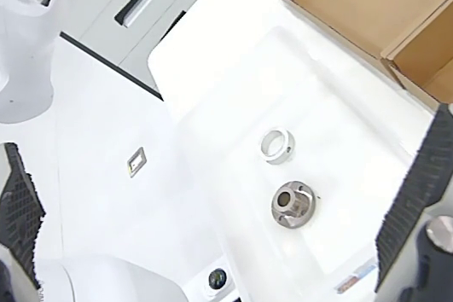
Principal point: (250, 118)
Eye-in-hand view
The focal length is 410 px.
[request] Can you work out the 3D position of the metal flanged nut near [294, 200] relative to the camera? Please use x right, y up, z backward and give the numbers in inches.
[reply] [2.7, -3.5, -18.2]
